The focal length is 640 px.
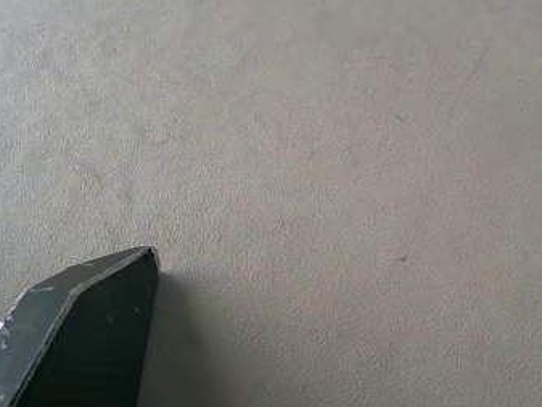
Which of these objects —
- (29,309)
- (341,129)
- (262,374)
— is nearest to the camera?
(29,309)

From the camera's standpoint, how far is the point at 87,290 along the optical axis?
0.077 m

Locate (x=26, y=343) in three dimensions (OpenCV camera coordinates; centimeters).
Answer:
(-2.6, 1.5, 6.8)

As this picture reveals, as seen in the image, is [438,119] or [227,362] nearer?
[227,362]

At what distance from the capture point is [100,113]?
0.123m

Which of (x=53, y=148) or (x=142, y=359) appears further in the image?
(x=53, y=148)

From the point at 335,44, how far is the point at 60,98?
58 millimetres

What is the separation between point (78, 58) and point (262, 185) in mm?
49

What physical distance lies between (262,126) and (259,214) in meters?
0.020

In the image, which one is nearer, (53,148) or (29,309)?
(29,309)

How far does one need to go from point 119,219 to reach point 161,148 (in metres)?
0.016

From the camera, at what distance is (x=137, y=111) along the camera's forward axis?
0.124 m

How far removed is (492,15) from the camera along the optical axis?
14.8cm

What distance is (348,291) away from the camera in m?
0.103

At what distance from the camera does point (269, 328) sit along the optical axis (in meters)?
0.099

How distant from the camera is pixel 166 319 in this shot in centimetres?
10.1

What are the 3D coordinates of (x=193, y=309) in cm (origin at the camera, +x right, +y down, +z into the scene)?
(-1.2, 1.7, 10.2)

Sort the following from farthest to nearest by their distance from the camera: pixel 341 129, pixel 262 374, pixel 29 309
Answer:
pixel 341 129, pixel 262 374, pixel 29 309

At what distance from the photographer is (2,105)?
0.407ft

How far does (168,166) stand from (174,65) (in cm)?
2.6

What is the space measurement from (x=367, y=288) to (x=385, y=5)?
0.076 m

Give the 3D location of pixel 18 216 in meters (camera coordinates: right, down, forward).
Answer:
(-0.042, 0.002, 0.110)

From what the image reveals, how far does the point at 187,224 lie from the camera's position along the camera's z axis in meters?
0.111
